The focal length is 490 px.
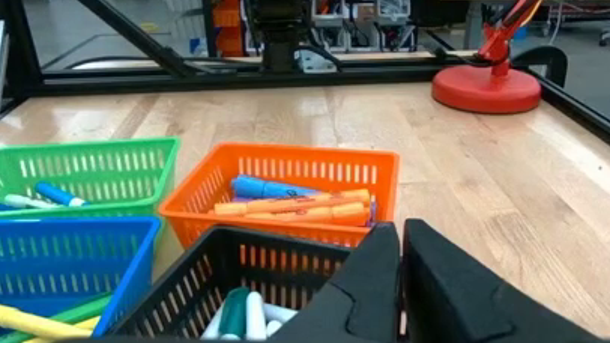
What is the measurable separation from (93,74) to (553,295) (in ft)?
2.28

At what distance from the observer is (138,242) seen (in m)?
0.32

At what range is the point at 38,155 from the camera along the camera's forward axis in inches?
16.60

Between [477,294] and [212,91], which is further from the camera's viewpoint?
[212,91]

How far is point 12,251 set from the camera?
0.33 m

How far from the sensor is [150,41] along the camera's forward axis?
733mm

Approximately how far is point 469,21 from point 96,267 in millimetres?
2298

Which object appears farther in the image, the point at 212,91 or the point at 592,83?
the point at 592,83

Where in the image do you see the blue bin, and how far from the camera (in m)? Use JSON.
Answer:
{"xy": [8, 267], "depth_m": 0.329}

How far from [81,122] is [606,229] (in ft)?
1.93

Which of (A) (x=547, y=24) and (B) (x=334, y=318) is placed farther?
(A) (x=547, y=24)

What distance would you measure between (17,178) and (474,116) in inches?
19.50

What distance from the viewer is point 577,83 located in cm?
290.3

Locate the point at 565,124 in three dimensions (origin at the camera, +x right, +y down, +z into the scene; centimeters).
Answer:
(32.1, -5.8, 57.4)

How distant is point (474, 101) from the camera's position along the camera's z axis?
2.011 feet

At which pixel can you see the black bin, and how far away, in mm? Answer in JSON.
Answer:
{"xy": [241, 292], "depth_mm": 299}

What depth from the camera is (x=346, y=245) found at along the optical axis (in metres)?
0.31

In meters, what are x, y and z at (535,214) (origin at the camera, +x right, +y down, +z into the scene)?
(0.199, 0.037, 0.406)

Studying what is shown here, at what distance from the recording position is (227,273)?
310mm
